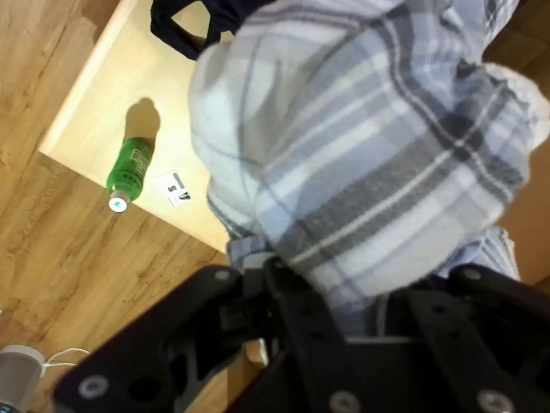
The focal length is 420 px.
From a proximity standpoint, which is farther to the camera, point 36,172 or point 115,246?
point 115,246

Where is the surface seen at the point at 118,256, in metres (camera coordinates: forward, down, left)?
(1.604, 0.196, 0.611)

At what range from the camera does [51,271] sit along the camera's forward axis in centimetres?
161.6

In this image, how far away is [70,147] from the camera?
86.3cm

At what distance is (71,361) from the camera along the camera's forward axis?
191.7 centimetres

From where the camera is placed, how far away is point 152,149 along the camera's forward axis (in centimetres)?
88.2

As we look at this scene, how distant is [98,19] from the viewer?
1.138 m

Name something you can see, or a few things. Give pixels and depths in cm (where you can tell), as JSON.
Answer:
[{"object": "green bottle", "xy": [129, 169], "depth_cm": 75.9}, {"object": "shirt", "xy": [379, 155]}]

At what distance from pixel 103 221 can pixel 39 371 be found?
0.887 metres

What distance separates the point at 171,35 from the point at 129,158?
0.785 feet

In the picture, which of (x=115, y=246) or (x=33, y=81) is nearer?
(x=33, y=81)

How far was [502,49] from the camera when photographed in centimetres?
112.3

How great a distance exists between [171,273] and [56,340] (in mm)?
676

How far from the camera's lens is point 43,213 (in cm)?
146.5

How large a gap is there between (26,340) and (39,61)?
1.283m

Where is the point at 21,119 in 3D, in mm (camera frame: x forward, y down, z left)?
(1270, -274, 797)

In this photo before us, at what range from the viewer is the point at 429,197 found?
0.114m
